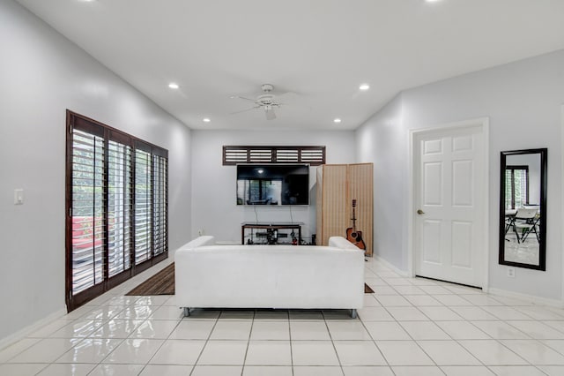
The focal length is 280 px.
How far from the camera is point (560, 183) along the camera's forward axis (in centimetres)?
302

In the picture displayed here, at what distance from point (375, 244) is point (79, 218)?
4.74 metres

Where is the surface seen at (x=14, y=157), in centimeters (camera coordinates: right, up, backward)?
(-221, 25, -228)

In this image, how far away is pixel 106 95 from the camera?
3.42 metres

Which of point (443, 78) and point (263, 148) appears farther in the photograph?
point (263, 148)

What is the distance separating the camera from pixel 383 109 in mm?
4941

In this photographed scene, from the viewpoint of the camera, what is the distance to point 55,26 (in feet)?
8.59

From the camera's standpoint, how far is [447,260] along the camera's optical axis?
152 inches

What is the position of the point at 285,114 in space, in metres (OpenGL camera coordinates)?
(0.08, 1.43, -5.36)

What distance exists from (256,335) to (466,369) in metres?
1.60

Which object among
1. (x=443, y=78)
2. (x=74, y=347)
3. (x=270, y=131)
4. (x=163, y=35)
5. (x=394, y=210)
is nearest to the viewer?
(x=74, y=347)

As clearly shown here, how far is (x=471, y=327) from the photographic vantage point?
2586 millimetres

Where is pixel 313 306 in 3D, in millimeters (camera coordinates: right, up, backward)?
(304, -1152, -2682)

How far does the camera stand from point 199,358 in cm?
209

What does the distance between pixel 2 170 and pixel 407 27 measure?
3.68m

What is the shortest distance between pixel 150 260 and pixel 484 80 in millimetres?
5484

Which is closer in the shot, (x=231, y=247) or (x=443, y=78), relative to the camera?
(x=231, y=247)

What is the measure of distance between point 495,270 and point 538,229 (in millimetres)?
689

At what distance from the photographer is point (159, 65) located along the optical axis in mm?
3369

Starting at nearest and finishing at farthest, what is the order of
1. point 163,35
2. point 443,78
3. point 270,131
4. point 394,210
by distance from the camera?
1. point 163,35
2. point 443,78
3. point 394,210
4. point 270,131

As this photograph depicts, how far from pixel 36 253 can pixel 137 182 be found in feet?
5.98

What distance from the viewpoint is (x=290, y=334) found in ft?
7.97

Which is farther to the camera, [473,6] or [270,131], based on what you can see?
[270,131]
